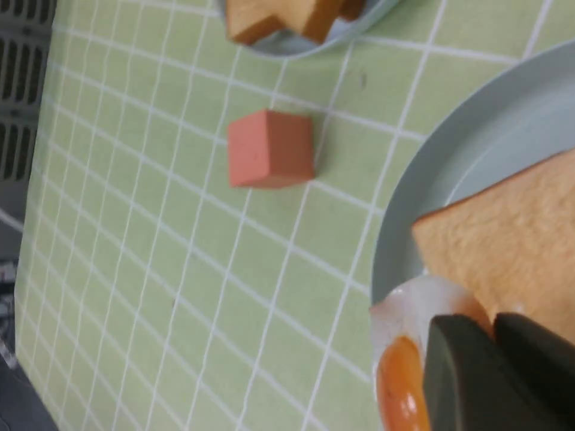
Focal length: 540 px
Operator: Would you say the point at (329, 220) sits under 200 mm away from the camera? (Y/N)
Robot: N
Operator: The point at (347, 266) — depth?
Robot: 290 mm
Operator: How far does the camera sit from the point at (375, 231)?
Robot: 278 mm
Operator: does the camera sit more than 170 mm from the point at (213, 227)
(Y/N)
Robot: Y
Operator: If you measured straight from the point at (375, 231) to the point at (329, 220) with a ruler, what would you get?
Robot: 31 mm
